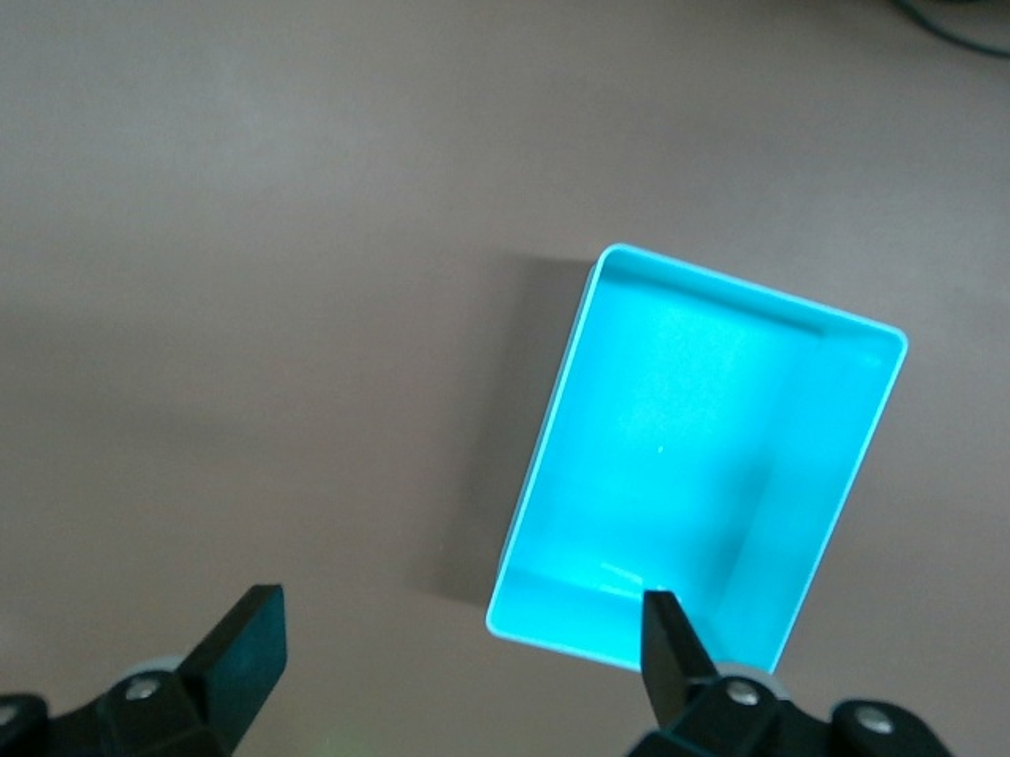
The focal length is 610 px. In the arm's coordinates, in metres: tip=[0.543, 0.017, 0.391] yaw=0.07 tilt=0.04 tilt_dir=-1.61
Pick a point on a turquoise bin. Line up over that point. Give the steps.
Turquoise bin: pixel (717, 406)
Spot straight below the gripper: (494, 381)
Gap right in the image ≈ 0.203 m
Gap up in the image ≈ -0.025 m
Image right, in the arm's axes = (cos(yaw), sin(yaw)) = (cos(0.07), sin(0.07)) = (0.998, 0.070)
Image up, in the arm's axes = (-sin(yaw), cos(yaw)) = (-0.070, 0.998)
Move = gap right * image right + gap up * image up = 0.203 * (0.998, 0.070) + (-0.025) * (-0.070, 0.998) = (0.204, -0.011) m
Goal = tip + move = (0.543, 0.017) + (0.204, -0.011) = (0.747, 0.006) m
Length of the move = sqrt(0.204^2 + (-0.011)^2) = 0.204 m
Lined up already (within 0.02 m)? 0.204 >= 0.02, so no
